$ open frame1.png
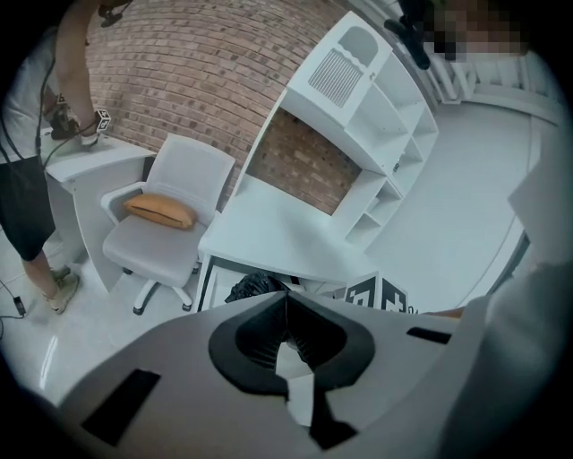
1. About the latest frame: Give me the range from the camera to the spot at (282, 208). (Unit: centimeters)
Depth: 74.9 cm.
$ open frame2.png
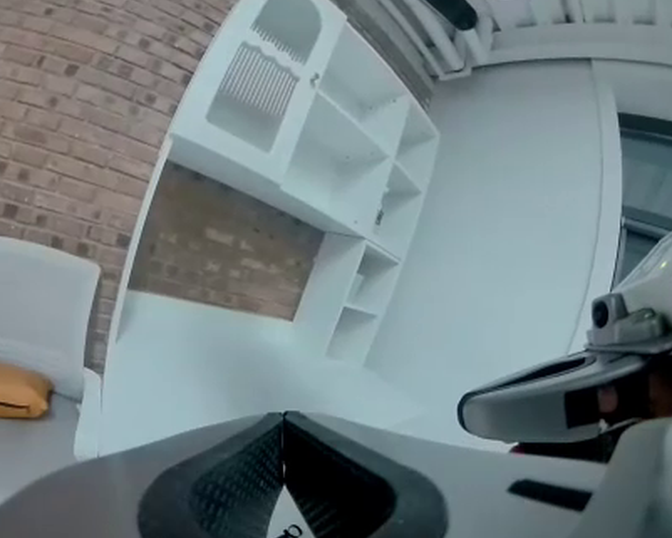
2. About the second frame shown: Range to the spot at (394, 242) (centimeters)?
Close to 114.2 cm.
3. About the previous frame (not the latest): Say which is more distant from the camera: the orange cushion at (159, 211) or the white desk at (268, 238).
It would be the orange cushion.
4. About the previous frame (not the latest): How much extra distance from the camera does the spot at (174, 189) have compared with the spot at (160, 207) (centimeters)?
9.7 cm farther.
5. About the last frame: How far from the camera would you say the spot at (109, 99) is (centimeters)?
Estimated at 50.1 cm.
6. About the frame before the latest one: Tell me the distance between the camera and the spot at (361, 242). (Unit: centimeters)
Looks like 96.5 cm.
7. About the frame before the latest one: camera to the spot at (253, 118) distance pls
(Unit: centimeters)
I'd estimate 63.7 cm.
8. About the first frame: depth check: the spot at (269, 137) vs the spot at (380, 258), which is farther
The spot at (380, 258) is further away.
